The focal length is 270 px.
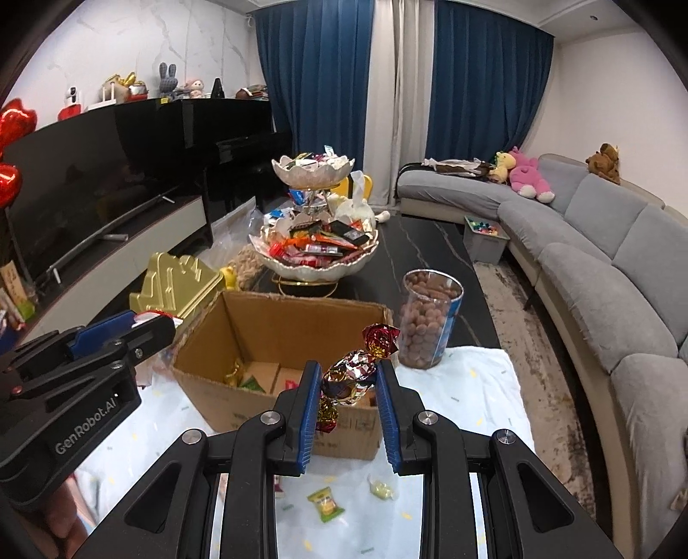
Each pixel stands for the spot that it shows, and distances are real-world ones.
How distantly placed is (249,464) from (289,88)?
290.0 centimetres

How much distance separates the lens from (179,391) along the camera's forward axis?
361mm

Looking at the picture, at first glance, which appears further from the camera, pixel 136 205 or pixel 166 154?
pixel 166 154

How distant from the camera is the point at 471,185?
1.660 meters

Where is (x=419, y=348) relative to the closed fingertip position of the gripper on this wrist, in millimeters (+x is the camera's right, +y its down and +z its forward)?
(112, 47, 280)

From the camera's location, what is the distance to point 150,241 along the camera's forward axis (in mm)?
1126

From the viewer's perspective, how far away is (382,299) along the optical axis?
0.590 m

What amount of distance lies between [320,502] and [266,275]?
21.37 inches

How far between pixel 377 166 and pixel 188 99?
177.2 centimetres

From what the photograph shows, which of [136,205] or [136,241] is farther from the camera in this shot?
[136,205]

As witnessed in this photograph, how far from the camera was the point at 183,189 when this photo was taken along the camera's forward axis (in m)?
1.515

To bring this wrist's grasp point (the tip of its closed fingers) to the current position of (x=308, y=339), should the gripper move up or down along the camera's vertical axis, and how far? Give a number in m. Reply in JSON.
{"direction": "down", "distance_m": 0.025}

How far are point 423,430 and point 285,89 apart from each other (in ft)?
9.517

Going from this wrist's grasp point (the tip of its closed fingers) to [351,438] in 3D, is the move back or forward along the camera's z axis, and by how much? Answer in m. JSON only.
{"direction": "forward", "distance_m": 0.120}

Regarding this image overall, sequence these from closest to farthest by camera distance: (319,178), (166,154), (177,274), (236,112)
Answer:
(177,274)
(319,178)
(166,154)
(236,112)

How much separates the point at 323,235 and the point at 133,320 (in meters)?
0.450

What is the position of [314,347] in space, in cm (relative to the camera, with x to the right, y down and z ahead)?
(-4.8, 7.5, 37.9)

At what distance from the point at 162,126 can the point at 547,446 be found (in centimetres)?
257.6

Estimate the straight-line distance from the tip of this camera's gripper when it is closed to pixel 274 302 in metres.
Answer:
0.234

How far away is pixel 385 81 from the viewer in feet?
5.957

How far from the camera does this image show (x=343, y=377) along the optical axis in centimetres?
10.9

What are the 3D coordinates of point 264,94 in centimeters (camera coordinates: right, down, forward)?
(-84.9, -204.4, 202.3)

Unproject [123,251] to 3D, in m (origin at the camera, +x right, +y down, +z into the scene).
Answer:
(-1.106, -0.220, 0.943)

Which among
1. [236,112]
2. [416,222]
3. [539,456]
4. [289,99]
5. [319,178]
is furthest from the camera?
[289,99]

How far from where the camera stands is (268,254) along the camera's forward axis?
1.731 ft

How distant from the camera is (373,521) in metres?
0.230

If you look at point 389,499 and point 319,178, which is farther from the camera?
point 319,178
